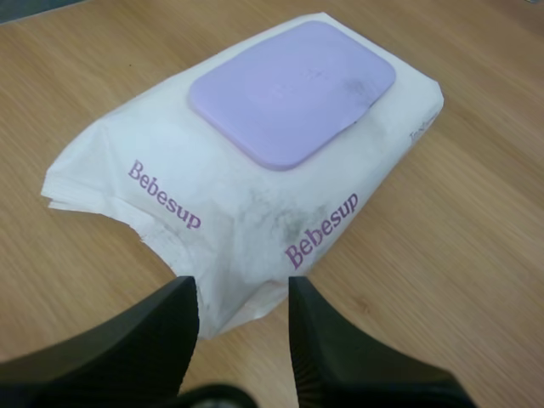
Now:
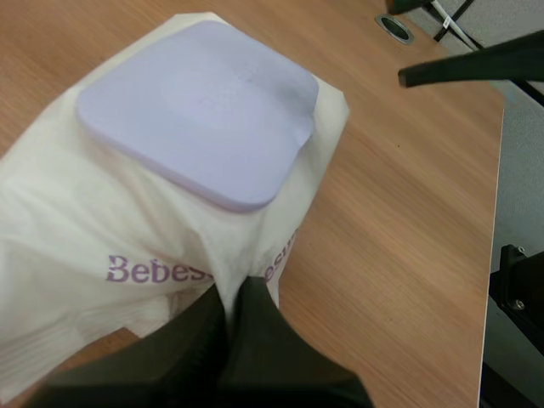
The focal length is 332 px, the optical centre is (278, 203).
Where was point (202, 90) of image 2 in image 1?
[308, 76]
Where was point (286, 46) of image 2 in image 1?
[389, 25]
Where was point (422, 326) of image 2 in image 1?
[511, 297]
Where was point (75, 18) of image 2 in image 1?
[211, 23]
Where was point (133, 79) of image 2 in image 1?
[258, 71]
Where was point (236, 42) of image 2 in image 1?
[337, 33]
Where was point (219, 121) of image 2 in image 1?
[320, 100]
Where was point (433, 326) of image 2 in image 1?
[523, 299]
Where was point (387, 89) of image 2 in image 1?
[500, 60]
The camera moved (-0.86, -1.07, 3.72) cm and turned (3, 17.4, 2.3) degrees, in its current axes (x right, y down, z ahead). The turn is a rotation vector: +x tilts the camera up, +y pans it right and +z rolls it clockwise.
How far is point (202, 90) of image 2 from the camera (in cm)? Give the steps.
Match in image 1: (308, 76)
Lens distortion: small
Corrected for the turn = (308, 76) rotated by (-3, -17.4, -2.3) degrees = (202, 94)
Disparity in y = 94 - 90 = 4 px, too small to triangulate
Depth by eye ≈ 13.1 cm
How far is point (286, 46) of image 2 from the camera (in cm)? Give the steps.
Match in image 1: (389, 25)
Lens distortion: small
Corrected for the turn = (389, 25) rotated by (-3, -17.4, -2.3) degrees = (277, 53)
Disparity in x = 277 - 286 = -9 px, too small to triangulate
Depth by eye ≈ 33.1 cm
